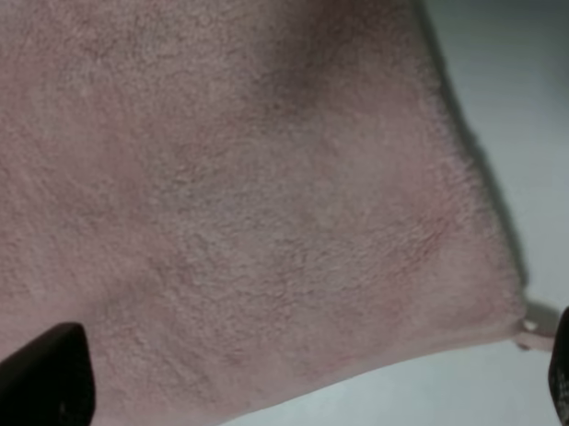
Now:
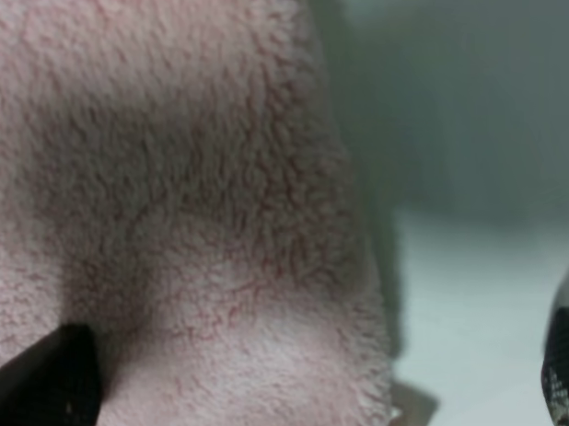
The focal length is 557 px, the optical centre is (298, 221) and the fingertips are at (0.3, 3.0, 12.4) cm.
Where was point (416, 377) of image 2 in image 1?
[544, 297]
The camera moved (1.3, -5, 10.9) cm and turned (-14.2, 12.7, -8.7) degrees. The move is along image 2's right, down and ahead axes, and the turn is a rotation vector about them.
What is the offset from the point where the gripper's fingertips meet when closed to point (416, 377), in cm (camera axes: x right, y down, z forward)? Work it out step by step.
Same point in image 1: (544, 297)
Lens distortion: small
With the camera's turn undone = (544, 297) rotated by (14.2, -12.7, 8.7) degrees = (403, 182)
Parallax in y = 182 − 377 = -195 px
Pixels from centre = 182 − 221 = -39 px
Depth = (focal length × move down − pixels from centre × move ahead) ÷ parallax = (557 × (-5) − (-39) × 10.9) ÷ (-195) = (-2785 − (-425.1)) ÷ (-195) = -2359.9 ÷ (-195) = 12.1 cm
Right of the camera = (x − centre x) × depth ÷ focal length = (416 − 298) × 12.1 ÷ 557 = 2.6 cm
Down from the camera = (y − centre y) × depth ÷ focal length = (377 − 221) × 12.1 ÷ 557 = 3.4 cm
From the fingertips = (right, down, depth) − fingertips = (2.6, 3.4, 12.1) − (0.3, 3.0, 12.4) = (2.3, 0.4, -0.3) cm
Is that point where the fingertips would close? maybe
